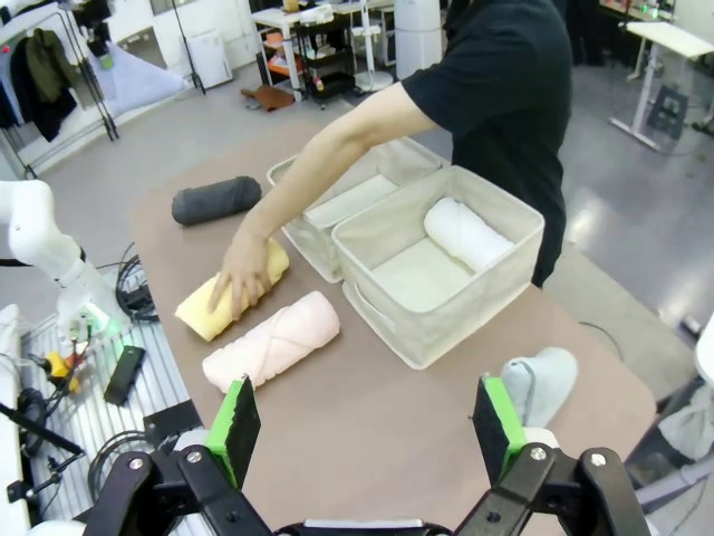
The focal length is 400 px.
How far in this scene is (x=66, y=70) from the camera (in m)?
2.829

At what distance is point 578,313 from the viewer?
163.1cm

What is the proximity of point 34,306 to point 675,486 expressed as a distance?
326.4 centimetres

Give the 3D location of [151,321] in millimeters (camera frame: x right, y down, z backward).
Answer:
(-506, 105, -910)

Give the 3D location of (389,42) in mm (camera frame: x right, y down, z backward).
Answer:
(306, -2178, -3324)

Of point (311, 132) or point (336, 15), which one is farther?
point (336, 15)

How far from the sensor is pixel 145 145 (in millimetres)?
3074

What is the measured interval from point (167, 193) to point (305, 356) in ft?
2.160

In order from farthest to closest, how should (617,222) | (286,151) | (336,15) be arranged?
1. (336,15)
2. (617,222)
3. (286,151)

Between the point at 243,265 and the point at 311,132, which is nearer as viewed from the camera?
the point at 243,265

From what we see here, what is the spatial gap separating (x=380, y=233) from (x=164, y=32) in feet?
13.069

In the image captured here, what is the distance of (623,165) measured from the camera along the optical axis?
7.394ft

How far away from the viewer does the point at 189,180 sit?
1027mm

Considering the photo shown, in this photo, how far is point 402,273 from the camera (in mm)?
732

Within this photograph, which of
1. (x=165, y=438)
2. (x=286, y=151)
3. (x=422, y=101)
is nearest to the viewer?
(x=422, y=101)

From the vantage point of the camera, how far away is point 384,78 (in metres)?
3.180

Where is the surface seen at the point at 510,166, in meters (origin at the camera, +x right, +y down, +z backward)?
(0.288, -0.209, -0.707)

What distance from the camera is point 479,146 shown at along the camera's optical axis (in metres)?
0.725

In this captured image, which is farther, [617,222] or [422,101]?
[617,222]

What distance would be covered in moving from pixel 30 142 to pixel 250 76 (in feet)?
7.941

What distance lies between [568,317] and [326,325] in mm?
412

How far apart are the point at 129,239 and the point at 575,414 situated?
98.57 inches

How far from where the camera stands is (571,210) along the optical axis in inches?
79.78
